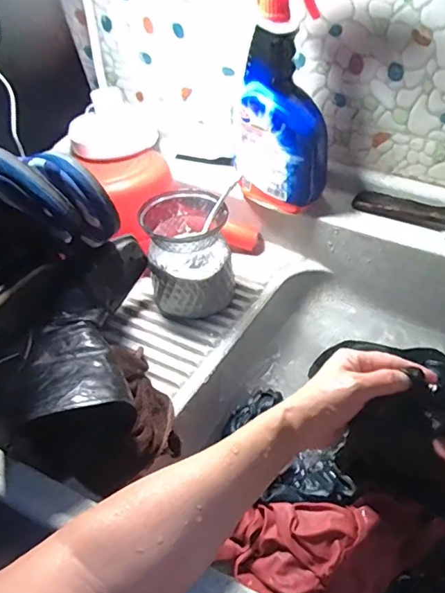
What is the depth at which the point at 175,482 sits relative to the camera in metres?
0.367

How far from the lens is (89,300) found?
560mm

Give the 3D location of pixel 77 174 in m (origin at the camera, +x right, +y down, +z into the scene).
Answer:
(-0.132, -0.110, 0.495)

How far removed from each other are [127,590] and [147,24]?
67.0cm

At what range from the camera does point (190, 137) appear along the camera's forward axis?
786mm

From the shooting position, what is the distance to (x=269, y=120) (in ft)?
1.929

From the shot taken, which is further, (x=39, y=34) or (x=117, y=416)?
(x=39, y=34)

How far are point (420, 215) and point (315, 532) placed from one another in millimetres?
404

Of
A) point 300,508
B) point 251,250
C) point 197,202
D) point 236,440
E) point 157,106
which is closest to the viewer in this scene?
point 236,440

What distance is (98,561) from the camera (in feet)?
1.046

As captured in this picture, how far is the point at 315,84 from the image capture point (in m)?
0.624

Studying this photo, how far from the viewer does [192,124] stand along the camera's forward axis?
77.6 cm

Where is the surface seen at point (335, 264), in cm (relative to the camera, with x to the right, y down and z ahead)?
(16.2, -4.2, 68.4)

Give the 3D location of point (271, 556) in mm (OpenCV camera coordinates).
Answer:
(51, 276, 475)

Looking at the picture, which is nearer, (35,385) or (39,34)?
(35,385)

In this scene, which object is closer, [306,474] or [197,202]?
[306,474]

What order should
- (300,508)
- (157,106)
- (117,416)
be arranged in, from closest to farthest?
(117,416) → (300,508) → (157,106)

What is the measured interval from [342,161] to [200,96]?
0.750 ft

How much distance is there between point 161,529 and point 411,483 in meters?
0.304

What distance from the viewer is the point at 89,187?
500 millimetres

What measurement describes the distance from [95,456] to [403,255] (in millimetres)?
435

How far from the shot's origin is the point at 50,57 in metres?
0.784

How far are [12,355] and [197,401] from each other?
0.637ft
